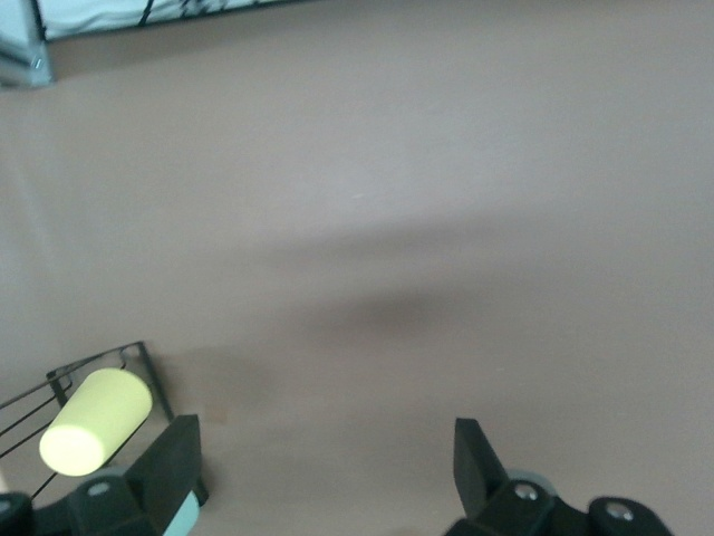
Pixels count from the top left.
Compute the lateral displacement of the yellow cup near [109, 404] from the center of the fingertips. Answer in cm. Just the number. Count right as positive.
-23.6

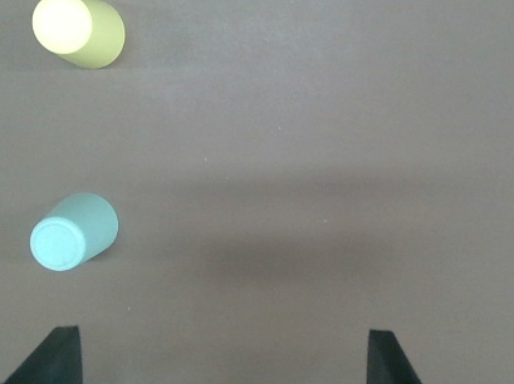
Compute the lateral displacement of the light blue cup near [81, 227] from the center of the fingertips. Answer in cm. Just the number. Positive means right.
-16.7

